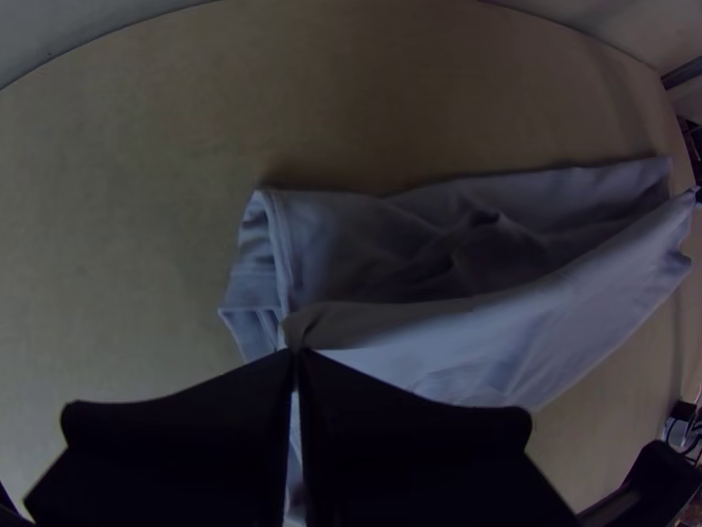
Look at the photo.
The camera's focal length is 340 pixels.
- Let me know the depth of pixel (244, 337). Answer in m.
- about 0.187 meters
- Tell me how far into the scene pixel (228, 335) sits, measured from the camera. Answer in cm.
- about 19.1 centimeters
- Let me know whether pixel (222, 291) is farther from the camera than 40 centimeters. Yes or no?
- no
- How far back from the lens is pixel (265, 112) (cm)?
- about 20.4 centimeters
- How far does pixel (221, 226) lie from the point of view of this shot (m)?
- about 0.193 meters
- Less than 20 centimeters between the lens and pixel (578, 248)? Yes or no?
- no
